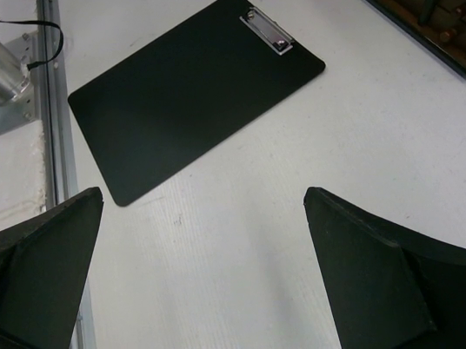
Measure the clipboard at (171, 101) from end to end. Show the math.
Physical size: about 30.6 cm
Edges: (93, 153), (282, 29)
Size in pixels = sqrt((282 - 93)^2 + (153 - 29)^2) = 226 px
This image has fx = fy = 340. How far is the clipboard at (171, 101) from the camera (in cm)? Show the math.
Distance = focal length * physical size / size in pixels = 340 * 30.6 / 226 = 46.0 cm
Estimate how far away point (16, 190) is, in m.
0.446
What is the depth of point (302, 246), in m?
0.334
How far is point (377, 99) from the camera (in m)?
0.388
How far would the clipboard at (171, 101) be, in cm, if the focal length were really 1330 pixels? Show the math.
Distance = focal length * physical size / size in pixels = 1330 * 30.6 / 226 = 180.1 cm
